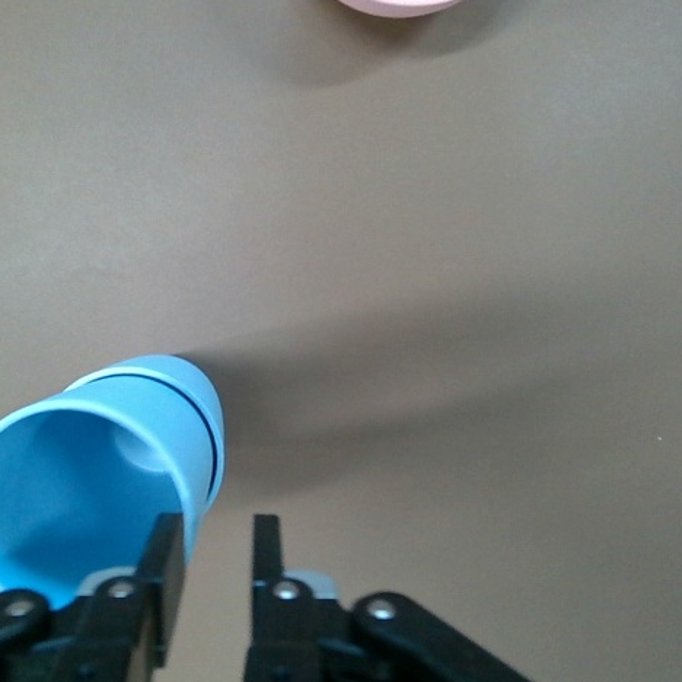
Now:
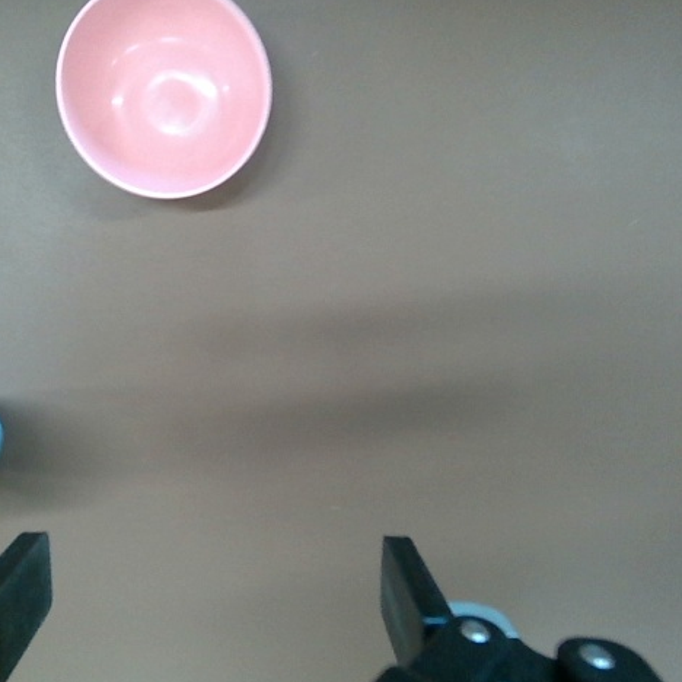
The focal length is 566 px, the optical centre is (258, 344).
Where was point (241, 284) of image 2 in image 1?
[503, 146]
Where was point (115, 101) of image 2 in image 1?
out of view
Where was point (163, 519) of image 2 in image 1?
[435, 486]
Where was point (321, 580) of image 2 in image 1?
[655, 544]
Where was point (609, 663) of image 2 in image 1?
on the gripper
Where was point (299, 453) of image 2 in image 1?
[606, 368]
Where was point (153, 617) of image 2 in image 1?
hidden
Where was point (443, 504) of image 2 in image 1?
out of view
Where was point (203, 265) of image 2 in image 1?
[451, 128]
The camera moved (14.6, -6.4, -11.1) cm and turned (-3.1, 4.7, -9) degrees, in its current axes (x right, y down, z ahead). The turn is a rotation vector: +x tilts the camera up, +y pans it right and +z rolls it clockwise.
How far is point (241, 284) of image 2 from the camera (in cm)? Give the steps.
In image 1: (503, 146)
Lens distortion: small
Corrected for the turn = (503, 146) rotated by (3.1, -4.7, 9) degrees = (483, 155)
Disparity in x = 483 - 241 = 242 px
Pixels from centre = 483 - 258 = 225 px
Depth = (focal length * move right - pixels from centre * move ahead) / disparity = (566 * 14.6 - 225 * (-11.1)) / 242 = (8263.6 - (-2497.5)) / 242 = 10761.1 / 242 = 44.5 cm
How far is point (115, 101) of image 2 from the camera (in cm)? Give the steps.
In image 1: out of view, so can't triangulate
Estimated depth ~ 39.1 cm
